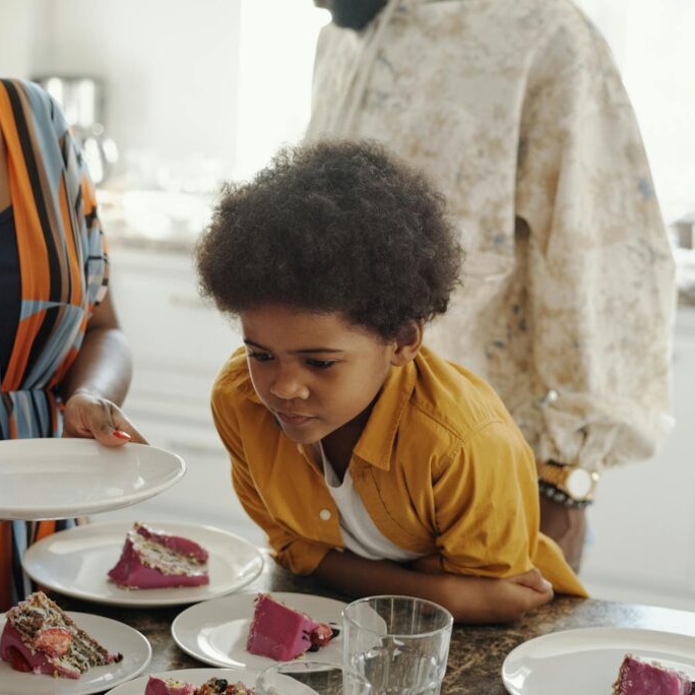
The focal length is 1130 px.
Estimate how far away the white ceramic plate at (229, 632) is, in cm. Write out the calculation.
Opposite edges: (171, 627), (343, 637)
Real size ≈ 19.2 cm
Size in pixels = √((343 − 171)² + (637 − 627)²) = 172 px
Distance from the camera = focal length × real size / size in pixels = 1130 × 19.2 / 172 = 126.1 cm
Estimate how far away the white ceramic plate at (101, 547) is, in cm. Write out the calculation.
Opposite edges: (24, 563), (265, 563)
Real size ≈ 31.0 cm
Size in pixels = 265 − 24 = 241 px
Distance from the camera = focal length × real size / size in pixels = 1130 × 31.0 / 241 = 145.4 cm
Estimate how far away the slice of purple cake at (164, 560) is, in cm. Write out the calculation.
Opposite edges: (108, 571), (208, 571)
Real size ≈ 12.2 cm
Size in pixels = 208 − 108 = 100 px
Distance from the camera = focal length × real size / size in pixels = 1130 × 12.2 / 100 = 137.9 cm
